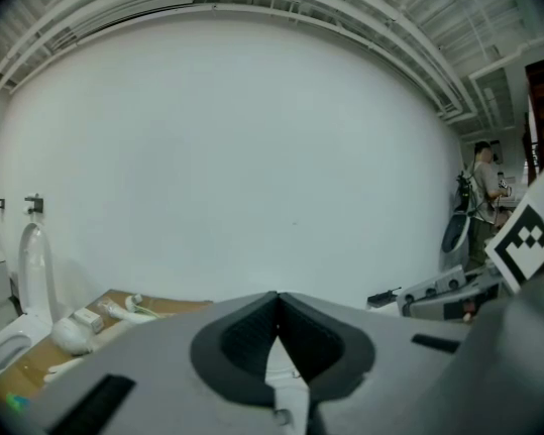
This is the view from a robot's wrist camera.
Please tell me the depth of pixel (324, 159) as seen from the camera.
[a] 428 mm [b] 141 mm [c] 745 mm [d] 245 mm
[c] 745 mm
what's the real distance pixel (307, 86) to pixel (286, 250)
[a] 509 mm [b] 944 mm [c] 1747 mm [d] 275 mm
[b] 944 mm
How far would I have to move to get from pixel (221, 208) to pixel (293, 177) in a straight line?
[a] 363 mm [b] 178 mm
[a] 363 mm
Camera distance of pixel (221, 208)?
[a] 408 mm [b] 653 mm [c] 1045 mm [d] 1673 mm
[b] 653 mm
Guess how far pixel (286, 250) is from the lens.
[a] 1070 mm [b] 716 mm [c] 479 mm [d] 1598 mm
[b] 716 mm
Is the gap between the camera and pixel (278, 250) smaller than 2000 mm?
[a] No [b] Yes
[b] Yes
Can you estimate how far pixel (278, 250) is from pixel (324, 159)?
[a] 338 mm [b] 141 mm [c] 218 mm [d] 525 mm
[d] 525 mm
